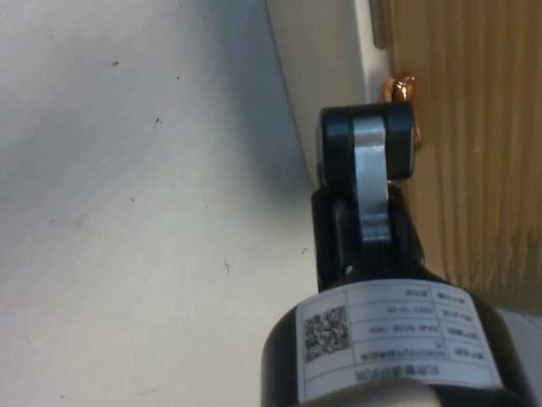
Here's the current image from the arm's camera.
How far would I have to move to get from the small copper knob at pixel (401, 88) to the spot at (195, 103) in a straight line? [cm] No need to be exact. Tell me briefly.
Best guess: 16 centimetres.

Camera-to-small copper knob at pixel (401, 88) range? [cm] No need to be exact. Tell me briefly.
Roughly 25 centimetres from the viewpoint.

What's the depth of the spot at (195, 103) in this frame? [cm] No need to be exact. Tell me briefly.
Roughly 36 centimetres.

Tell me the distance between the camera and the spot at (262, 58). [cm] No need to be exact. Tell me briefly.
37 centimetres, roughly.

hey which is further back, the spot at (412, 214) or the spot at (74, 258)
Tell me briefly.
Farther: the spot at (74, 258)

